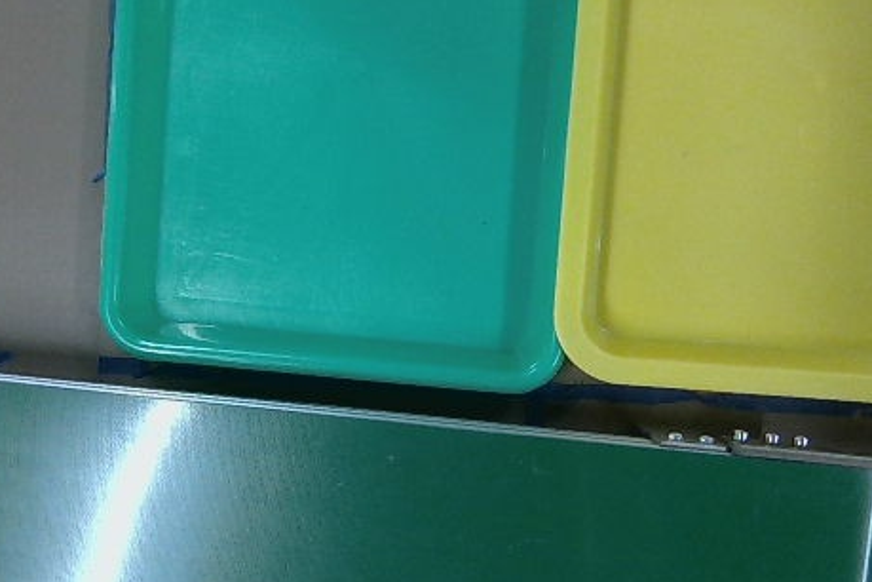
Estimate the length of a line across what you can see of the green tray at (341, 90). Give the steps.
Physical span: about 24.1 cm
Edges: (111, 126), (563, 149)
Apparent span = sqrt((563 - 111)^2 + (149 - 126)^2) = 453 px
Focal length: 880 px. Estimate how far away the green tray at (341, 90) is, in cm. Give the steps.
Distance = focal length * physical span / apparent span = 880 * 24.1 / 453 = 46.8 cm
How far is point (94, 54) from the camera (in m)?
0.49
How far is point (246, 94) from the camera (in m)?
0.48
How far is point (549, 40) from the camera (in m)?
0.47
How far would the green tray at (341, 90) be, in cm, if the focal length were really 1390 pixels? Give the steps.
Distance = focal length * physical span / apparent span = 1390 * 24.1 / 453 = 73.9 cm
